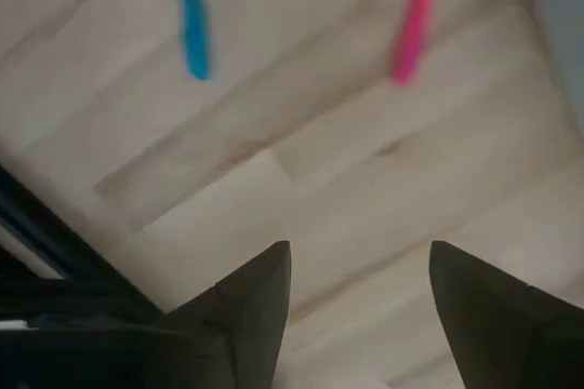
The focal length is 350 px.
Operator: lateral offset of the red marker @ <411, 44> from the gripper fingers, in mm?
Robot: 42 mm right
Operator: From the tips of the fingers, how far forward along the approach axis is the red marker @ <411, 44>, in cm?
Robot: 15.5 cm
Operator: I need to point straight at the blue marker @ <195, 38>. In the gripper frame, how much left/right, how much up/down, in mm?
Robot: 99 mm left; 73 mm up
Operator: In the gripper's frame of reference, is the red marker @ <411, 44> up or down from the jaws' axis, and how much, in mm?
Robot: 69 mm up
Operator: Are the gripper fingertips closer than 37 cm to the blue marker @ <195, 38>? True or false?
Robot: true
